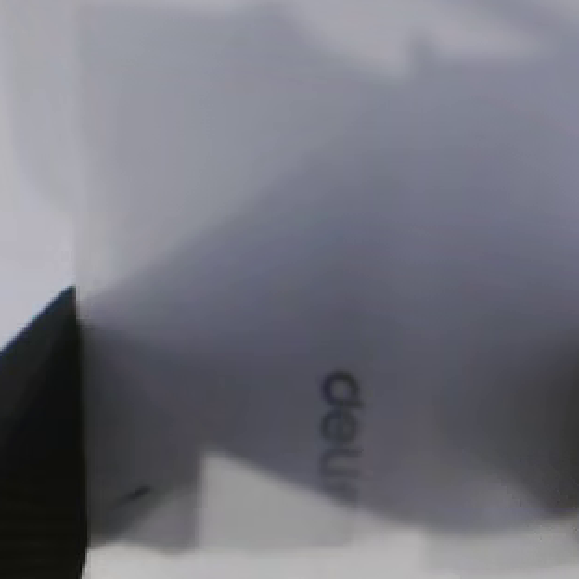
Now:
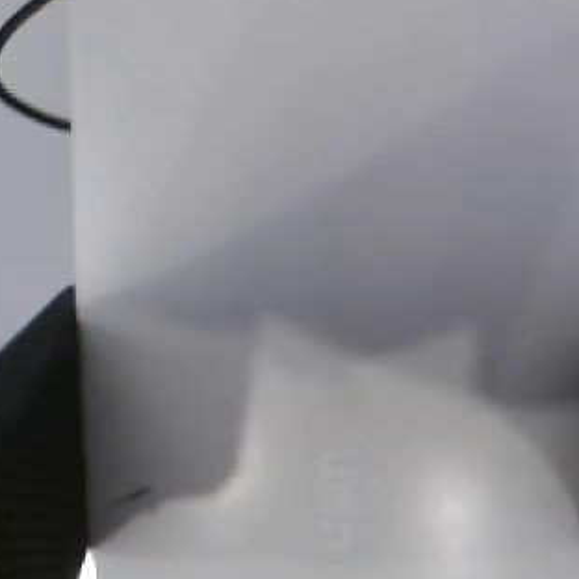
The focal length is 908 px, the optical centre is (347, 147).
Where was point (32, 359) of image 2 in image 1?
on the gripper
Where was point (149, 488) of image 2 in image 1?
moved
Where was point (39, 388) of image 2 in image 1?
on the gripper
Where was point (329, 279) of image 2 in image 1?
out of view
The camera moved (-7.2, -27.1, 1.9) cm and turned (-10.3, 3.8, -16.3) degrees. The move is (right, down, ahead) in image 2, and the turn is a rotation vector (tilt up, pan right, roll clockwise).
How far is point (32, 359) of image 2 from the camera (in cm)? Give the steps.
Match in image 1: it moves with the camera, so can't triangulate
Depth by eye ≈ 9.5 cm
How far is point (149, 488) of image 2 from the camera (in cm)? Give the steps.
Match in image 1: it moved, so can't triangulate
Depth by eye ≈ 10.7 cm
